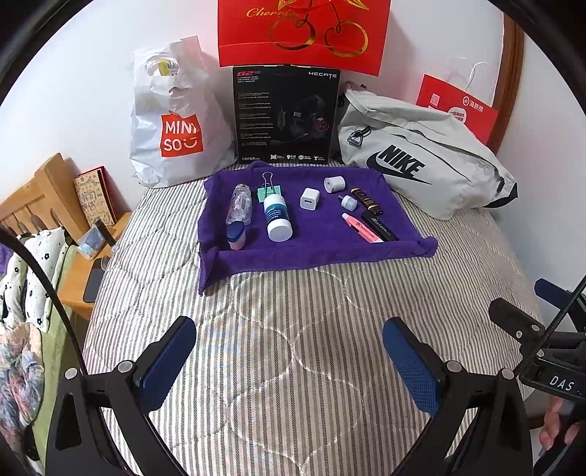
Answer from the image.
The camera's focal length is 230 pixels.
From where this photo was taken, how far away is the purple towel at (322, 252) (cm)? Number only. -> 29.9
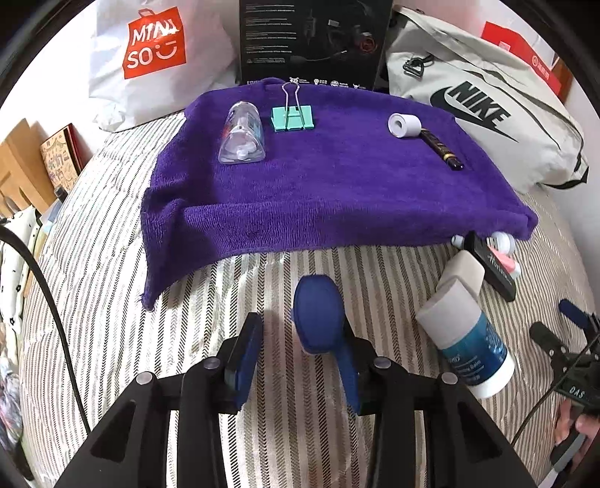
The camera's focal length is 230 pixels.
From where this photo was taken, how far away is the blue-and-white cylindrical container at (464, 349) (cm)? Number only. -> 9.4
